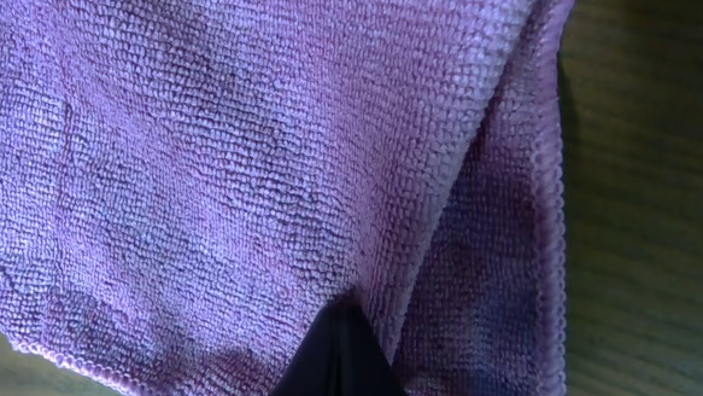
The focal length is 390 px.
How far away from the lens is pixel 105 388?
0.118m

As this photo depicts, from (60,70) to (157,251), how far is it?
2.10 inches

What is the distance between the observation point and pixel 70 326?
0.109 m

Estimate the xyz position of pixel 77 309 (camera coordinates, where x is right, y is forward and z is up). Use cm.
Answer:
(-7.9, 10.9, -3.2)

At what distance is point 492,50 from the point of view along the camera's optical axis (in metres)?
0.074

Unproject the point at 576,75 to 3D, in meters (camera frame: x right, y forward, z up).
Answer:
(0.046, 0.080, 0.025)

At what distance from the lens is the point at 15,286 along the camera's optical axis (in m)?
0.110

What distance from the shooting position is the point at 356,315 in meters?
0.086

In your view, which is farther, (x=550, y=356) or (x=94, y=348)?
(x=94, y=348)

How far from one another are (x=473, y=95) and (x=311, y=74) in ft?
0.114

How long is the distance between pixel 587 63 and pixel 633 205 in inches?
1.22

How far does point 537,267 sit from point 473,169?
0.98 inches

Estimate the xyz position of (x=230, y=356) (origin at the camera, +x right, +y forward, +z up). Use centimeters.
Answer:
(-3.2, 10.4, -4.3)

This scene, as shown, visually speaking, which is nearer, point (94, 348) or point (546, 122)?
point (546, 122)

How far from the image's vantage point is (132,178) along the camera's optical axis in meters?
0.101

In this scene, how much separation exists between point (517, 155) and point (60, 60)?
0.113 m

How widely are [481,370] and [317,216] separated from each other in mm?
52

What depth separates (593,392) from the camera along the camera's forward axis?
92 millimetres

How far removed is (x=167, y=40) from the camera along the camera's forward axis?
0.290 feet

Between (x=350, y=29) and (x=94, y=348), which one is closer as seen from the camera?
(x=350, y=29)

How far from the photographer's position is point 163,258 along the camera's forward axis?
4.03 inches
